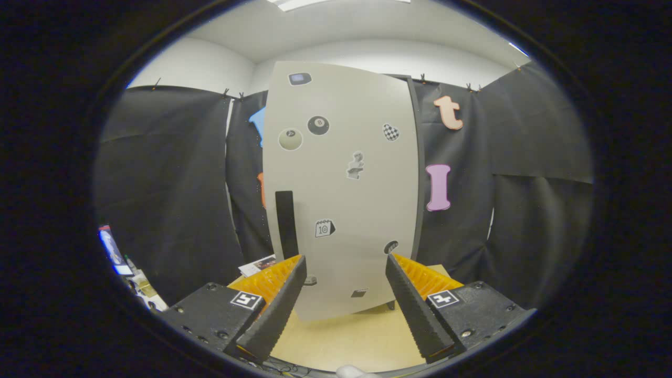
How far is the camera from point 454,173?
2.768 ft

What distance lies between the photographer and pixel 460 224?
0.861 m

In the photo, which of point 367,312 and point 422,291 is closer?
point 422,291

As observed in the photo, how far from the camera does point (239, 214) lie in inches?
41.57

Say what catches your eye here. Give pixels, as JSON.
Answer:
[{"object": "light wooden tabletop", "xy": [346, 336]}, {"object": "black cloth wall", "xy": [168, 199]}, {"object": "tall pale grey shoe cabinet", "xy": [341, 189]}, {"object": "long black bar handle", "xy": [286, 222]}]

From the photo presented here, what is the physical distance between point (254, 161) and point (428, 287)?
3.914 ft

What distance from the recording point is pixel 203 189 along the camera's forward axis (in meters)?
0.820

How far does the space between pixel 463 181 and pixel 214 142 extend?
1.657 meters

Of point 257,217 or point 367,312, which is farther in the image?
point 257,217

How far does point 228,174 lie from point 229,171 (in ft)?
0.087

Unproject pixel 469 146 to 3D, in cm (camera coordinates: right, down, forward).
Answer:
(80.8, -32.2, 79.7)

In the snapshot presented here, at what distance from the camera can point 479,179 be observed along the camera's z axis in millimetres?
802

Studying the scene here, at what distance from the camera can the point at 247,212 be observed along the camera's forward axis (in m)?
1.046

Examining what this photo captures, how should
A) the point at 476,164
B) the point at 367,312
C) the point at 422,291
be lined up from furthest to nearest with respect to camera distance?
the point at 476,164
the point at 367,312
the point at 422,291

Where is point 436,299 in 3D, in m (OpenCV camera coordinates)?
(0.055, 0.072, 0.064)

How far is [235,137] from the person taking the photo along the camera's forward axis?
3.304ft

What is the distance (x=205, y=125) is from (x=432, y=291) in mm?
1331

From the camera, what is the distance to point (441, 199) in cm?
87.5
